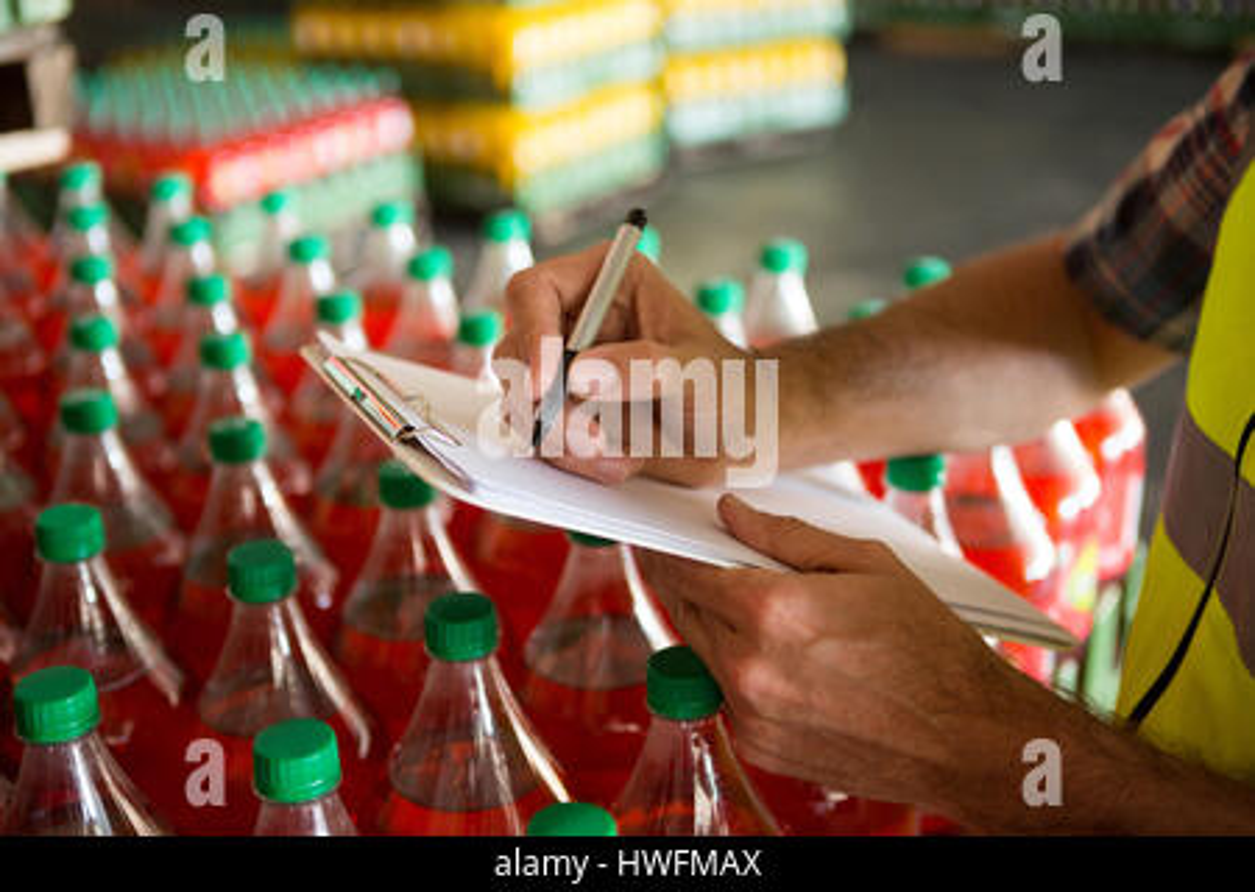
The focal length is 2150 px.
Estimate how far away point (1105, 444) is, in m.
1.187
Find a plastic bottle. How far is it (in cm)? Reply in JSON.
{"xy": [271, 684], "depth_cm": 90.8}
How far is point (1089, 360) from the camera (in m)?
1.081
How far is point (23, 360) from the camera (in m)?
1.255
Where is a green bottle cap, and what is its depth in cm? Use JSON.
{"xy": [573, 820], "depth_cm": 74.1}
